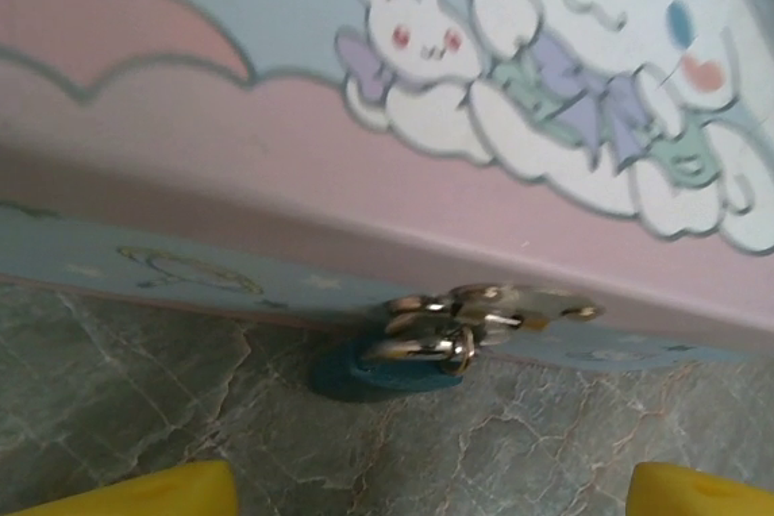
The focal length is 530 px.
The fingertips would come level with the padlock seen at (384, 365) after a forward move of 1.1 centimeters.
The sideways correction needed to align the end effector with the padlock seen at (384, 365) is 0.9 centimeters left.
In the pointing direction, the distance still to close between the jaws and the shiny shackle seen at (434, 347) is 0.5 centimeters.
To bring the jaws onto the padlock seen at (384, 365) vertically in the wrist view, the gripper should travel 1.8 centimeters up.
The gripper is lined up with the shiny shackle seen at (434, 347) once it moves 0.0 centimeters right and 2.5 centimeters up.
